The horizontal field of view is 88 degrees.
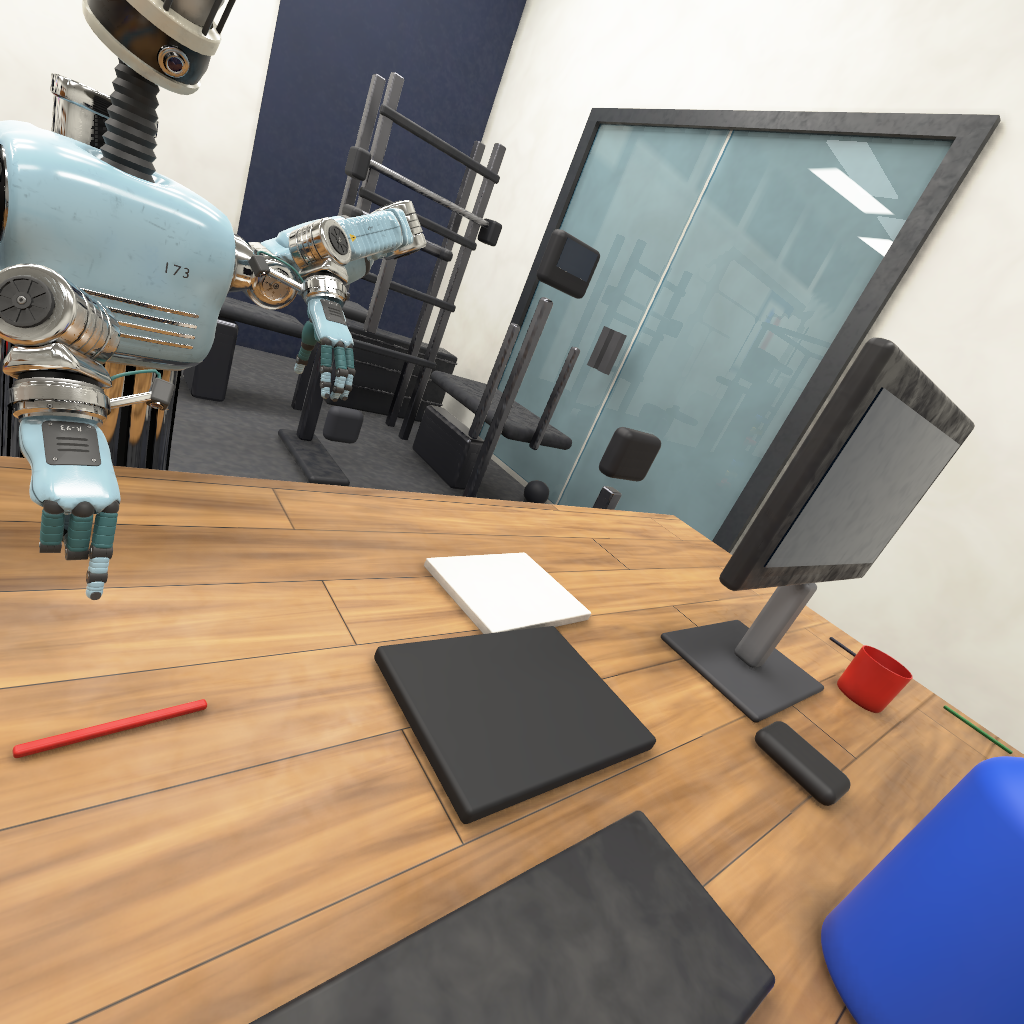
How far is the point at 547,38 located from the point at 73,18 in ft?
10.05

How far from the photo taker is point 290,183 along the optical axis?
3998 mm

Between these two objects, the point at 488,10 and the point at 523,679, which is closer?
the point at 523,679

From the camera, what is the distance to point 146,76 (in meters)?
0.72

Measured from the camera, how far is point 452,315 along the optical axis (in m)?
4.81

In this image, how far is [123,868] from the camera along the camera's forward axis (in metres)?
0.39

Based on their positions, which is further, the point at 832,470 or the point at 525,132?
the point at 525,132

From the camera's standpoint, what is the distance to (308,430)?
9.779 ft

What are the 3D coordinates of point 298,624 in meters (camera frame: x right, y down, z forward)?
(-0.273, 0.144, 0.679)

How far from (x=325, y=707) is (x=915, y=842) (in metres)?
0.60

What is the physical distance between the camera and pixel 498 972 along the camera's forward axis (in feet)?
1.31

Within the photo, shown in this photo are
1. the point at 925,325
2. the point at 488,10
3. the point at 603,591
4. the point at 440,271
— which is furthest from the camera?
the point at 488,10

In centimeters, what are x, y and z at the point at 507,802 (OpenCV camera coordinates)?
(-0.5, 29.8, 54.5)

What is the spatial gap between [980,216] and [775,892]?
8.826 ft

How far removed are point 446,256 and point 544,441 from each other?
102.2 centimetres

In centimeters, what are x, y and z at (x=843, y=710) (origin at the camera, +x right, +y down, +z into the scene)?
(66.1, 39.6, 106.0)

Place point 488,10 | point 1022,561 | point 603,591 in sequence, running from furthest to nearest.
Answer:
1. point 488,10
2. point 1022,561
3. point 603,591

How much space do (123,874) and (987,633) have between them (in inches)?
104.88

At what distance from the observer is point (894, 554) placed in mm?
2253

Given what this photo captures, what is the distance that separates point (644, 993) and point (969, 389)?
8.329ft

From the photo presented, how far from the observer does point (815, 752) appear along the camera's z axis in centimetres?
82.6

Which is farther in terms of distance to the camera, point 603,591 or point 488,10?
point 488,10

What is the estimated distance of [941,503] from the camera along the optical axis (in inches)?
84.44
